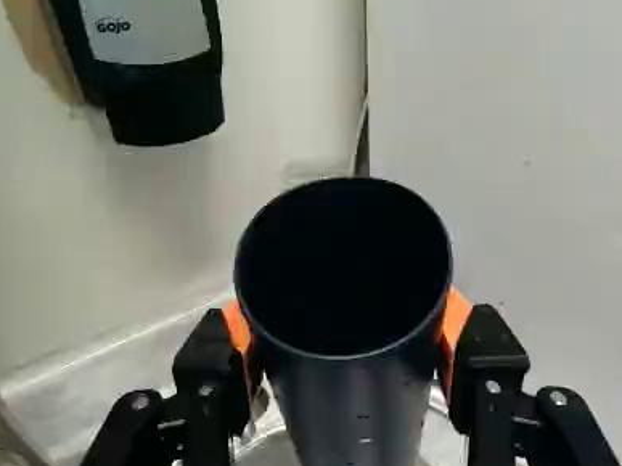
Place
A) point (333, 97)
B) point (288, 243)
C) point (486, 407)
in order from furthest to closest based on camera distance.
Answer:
point (333, 97) > point (288, 243) > point (486, 407)

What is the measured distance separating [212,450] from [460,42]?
319 mm

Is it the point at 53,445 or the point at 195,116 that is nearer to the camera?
the point at 195,116

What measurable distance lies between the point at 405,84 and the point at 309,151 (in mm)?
154

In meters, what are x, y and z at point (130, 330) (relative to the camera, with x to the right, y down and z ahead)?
(-0.197, 0.107, 0.448)

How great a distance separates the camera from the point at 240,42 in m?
0.38

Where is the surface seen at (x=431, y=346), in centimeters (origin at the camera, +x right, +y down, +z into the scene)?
(3.5, 3.3, 11.0)

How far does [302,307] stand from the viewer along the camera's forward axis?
0.15 meters

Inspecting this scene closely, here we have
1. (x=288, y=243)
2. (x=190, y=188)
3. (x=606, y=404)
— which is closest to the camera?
(x=288, y=243)

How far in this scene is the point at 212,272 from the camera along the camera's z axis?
0.48 metres

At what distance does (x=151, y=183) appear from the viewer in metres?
0.40

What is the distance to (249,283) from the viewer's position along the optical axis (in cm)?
12.7

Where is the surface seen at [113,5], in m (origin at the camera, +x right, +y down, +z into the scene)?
(-0.126, -0.146, 0.251)

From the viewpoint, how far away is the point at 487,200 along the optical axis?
32.3 centimetres

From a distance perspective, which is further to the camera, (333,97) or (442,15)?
(333,97)

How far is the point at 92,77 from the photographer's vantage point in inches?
10.66

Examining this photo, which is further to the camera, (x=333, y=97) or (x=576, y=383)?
(x=333, y=97)

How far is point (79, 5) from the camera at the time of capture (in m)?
0.25

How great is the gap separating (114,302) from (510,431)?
426 millimetres

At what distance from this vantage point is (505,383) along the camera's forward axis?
117 millimetres

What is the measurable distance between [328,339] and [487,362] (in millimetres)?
72

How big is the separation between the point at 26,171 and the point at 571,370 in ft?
1.61

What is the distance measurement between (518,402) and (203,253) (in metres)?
0.40
